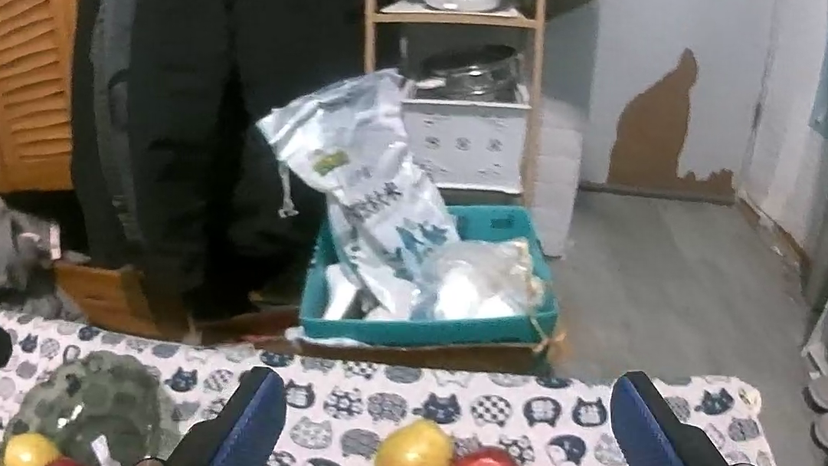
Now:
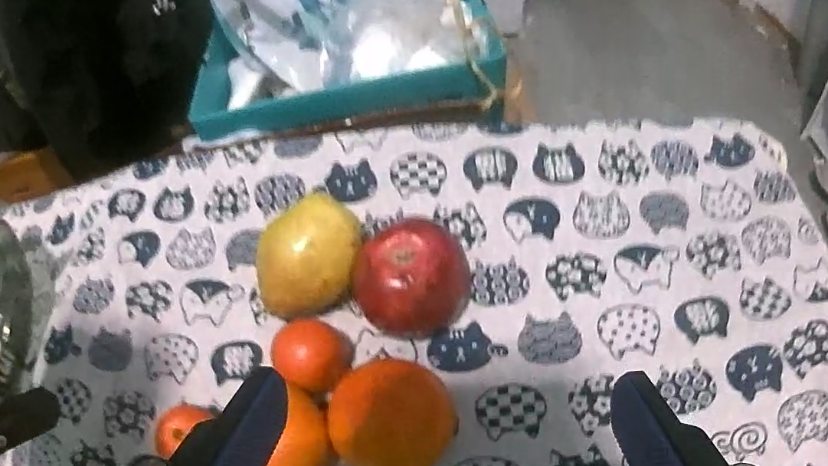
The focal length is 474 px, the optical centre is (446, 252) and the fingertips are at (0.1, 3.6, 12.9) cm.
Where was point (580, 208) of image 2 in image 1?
[600, 444]
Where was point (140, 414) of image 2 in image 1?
out of view
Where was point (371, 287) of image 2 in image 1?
out of view
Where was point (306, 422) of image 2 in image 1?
out of view
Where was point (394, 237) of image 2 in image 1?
[481, 460]
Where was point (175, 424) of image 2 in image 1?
out of view
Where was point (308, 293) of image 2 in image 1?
out of view
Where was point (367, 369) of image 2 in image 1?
out of view
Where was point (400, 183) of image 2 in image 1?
[477, 415]
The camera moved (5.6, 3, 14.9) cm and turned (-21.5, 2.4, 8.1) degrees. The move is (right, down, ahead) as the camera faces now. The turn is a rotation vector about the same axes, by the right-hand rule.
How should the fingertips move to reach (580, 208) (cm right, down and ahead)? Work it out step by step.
Match in image 1: (600, 444)
Lens distortion: too large to triangulate
Estimated depth ~ 32.8 cm
Right of the camera ~ 9.5 cm
Down from the camera ~ -3.1 cm
From the fingertips = (right, down, depth) - fingertips = (9.5, -3.1, 32.8) - (0.1, 3.6, 12.9) = (9.4, -6.7, 19.9) cm
Between the fingers? no
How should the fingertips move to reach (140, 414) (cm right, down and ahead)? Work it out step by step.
Match in image 1: out of view, so can't triangulate
Estimated depth ~ 25.3 cm
Right of the camera ~ -20.3 cm
Down from the camera ~ 10.8 cm
From the fingertips = (right, down, depth) - fingertips = (-20.3, 10.8, 25.3) - (0.1, 3.6, 12.9) = (-20.4, 7.2, 12.4) cm
Between the fingers? no
